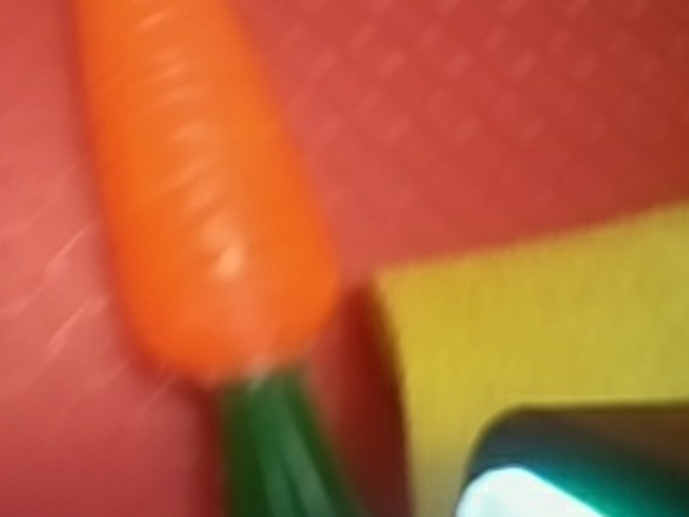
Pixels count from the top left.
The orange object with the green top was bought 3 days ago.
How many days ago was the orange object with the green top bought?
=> 3 days ago.
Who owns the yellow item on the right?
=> Can't tell from the photo.
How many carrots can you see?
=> I can see one carrot.
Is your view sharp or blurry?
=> It's blurry.
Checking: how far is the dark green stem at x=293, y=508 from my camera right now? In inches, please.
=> 3.8 in
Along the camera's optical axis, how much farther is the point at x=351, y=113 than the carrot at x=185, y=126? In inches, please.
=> 1.1 in
